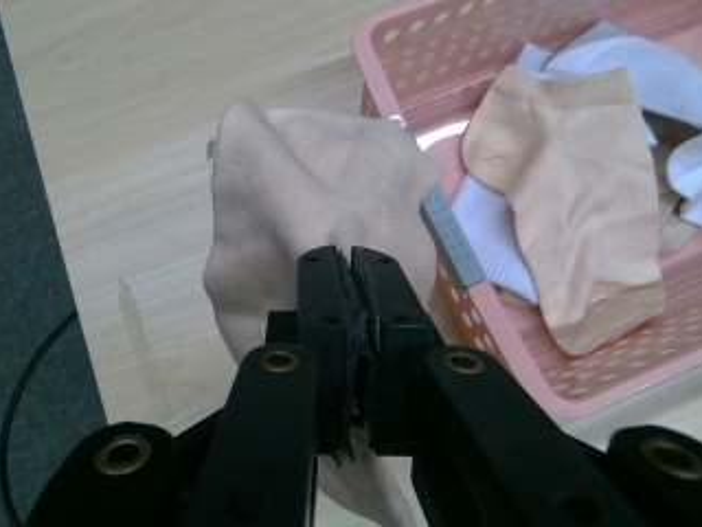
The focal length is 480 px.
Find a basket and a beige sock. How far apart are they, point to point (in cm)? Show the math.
Basket: at (437, 49), depth ≈ 28.2 cm
Beige sock: at (556, 148), depth ≈ 27.2 cm
Offset in the image plane ≈ 9.0 cm
Depth offset = 28.2 − 27.2 = 1.0 cm
Distance = √(offset in the image plane² + depth offset²) = √(9.0² + 1.0²) = 9.1 cm
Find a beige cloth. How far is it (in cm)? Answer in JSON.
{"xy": [323, 176], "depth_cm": 15.3}
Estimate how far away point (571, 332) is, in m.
0.268
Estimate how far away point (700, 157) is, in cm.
26.8
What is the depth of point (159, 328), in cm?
28.8
